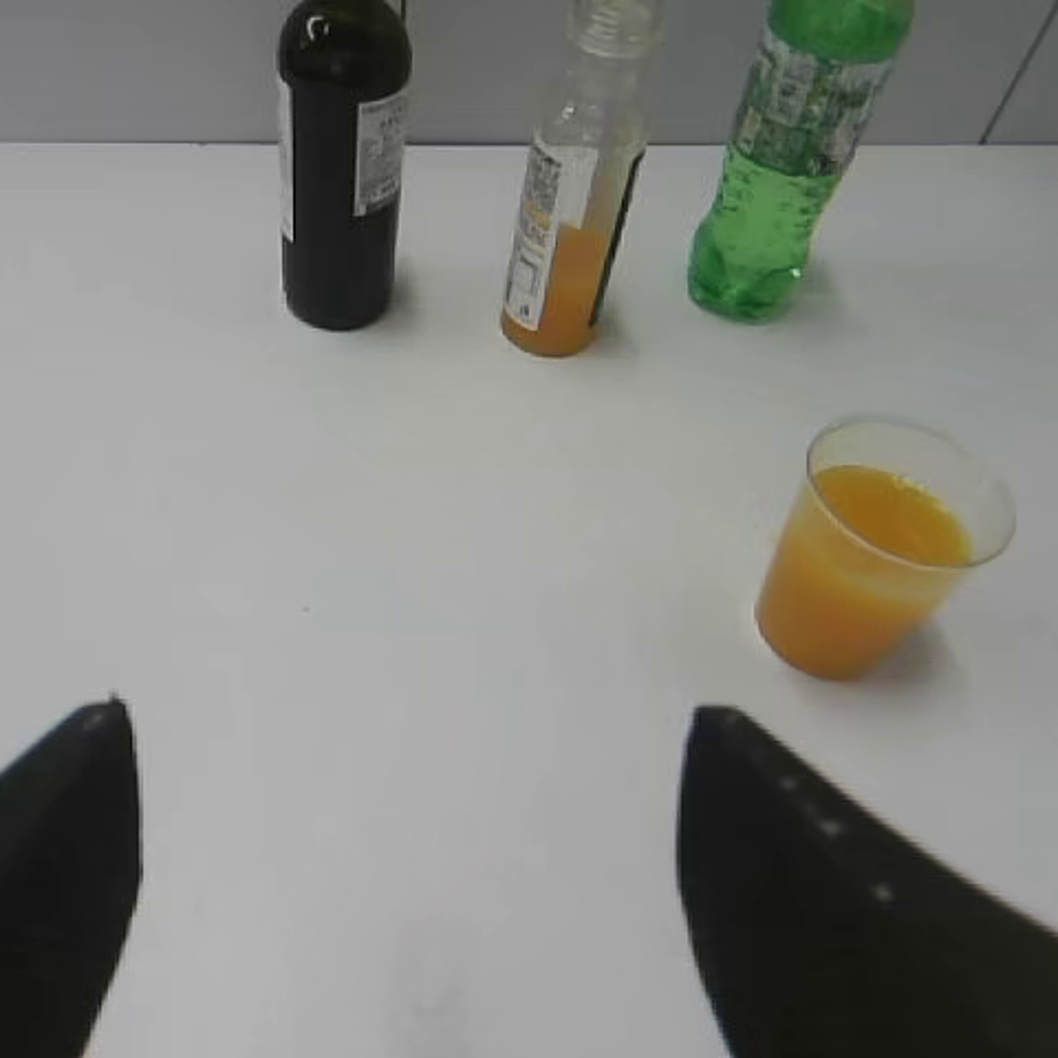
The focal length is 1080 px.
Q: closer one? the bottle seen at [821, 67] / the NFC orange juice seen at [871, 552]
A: The NFC orange juice.
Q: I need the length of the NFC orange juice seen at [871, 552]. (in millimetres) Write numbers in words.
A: Eighty-four millimetres.
